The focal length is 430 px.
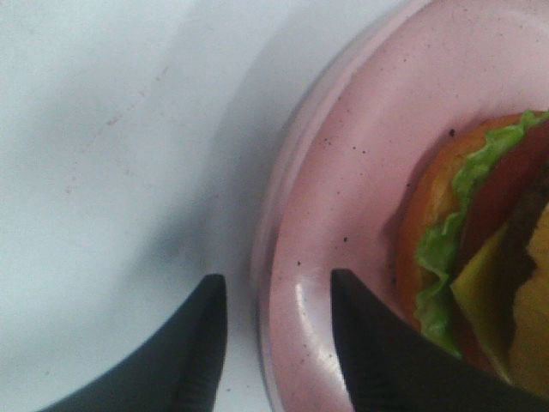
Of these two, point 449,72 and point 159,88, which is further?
point 449,72

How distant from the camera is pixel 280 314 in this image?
0.489 ft

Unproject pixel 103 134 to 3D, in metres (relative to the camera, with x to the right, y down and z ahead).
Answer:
(-0.049, -0.016, 0.123)

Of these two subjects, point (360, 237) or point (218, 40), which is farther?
point (360, 237)

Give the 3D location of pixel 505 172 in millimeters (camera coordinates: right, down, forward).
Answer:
(70, -5, 132)

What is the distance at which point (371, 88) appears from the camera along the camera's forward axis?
0.147m

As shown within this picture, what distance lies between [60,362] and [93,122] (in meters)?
0.074

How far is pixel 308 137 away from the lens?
142 millimetres

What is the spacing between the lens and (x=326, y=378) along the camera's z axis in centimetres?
16.2

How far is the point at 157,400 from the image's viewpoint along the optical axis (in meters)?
0.064

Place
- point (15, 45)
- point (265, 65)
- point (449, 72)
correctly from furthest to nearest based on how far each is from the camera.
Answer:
point (449, 72) → point (265, 65) → point (15, 45)

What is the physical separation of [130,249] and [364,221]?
83 millimetres

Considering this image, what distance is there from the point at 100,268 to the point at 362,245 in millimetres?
90

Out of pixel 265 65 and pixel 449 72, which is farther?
pixel 449 72

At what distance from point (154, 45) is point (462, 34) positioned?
10.8 centimetres

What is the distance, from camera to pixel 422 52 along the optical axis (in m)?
0.151

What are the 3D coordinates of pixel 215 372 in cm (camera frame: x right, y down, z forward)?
(-1.4, 4.3, 10.1)

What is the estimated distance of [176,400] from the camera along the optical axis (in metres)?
0.065

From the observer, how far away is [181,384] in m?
0.069

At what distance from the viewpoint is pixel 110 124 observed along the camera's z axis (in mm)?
123

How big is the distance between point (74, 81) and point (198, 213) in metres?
0.052

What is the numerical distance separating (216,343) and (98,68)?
8.0 cm

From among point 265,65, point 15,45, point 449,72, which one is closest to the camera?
point 15,45
